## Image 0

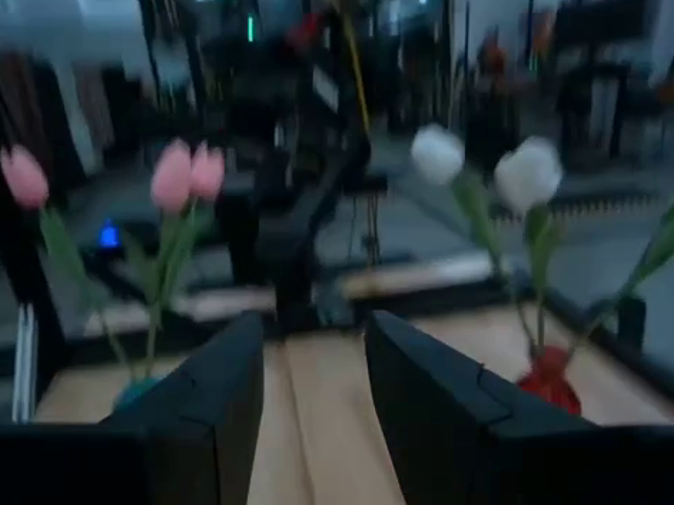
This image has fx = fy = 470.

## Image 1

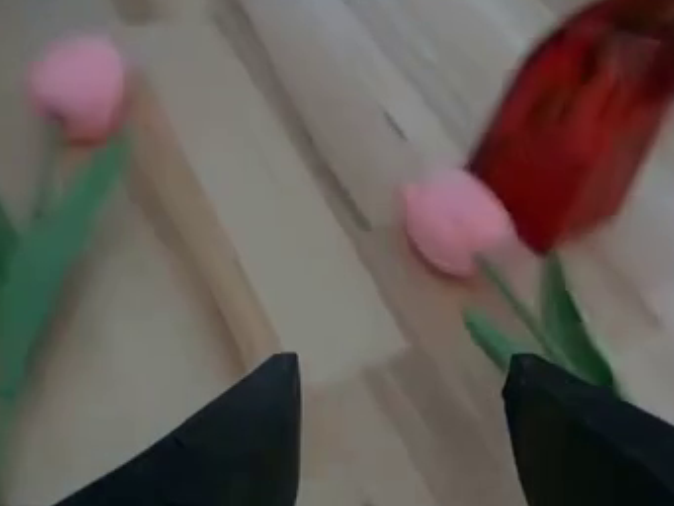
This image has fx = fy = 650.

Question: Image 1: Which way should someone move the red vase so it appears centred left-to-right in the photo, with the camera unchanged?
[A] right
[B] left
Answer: [B]

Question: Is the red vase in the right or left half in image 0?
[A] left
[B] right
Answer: [B]

